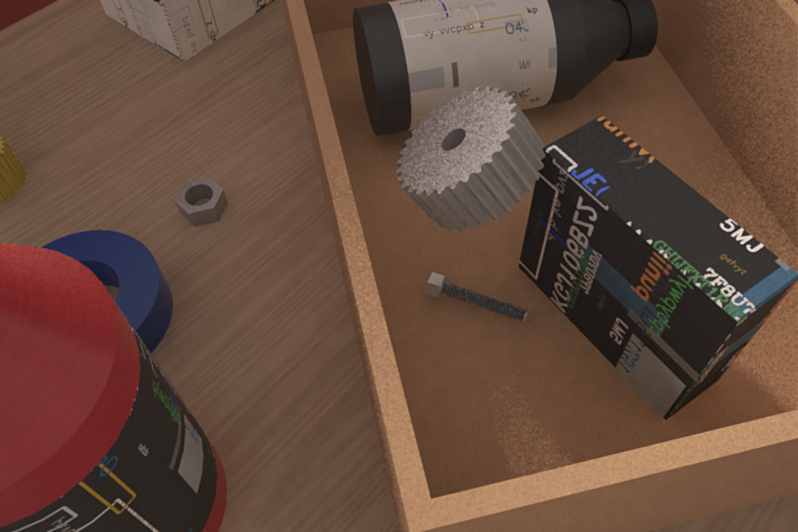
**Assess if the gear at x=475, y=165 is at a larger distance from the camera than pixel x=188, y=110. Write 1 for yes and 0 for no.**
0

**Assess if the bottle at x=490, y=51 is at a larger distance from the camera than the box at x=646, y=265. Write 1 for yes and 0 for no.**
1

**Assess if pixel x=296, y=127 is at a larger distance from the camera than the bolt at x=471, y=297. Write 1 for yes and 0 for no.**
1

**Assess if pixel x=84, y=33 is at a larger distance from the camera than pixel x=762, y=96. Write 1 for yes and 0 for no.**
1

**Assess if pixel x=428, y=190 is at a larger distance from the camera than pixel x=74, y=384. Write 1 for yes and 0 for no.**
1

